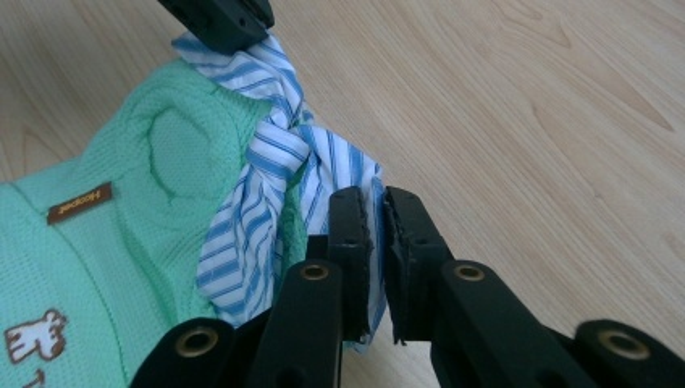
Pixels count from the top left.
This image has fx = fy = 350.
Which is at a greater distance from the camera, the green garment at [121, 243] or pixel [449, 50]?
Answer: pixel [449, 50]
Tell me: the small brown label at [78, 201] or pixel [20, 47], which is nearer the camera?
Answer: the small brown label at [78, 201]
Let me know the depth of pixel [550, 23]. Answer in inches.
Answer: approx. 8.5 in
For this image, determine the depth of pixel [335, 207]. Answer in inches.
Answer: approx. 3.4 in
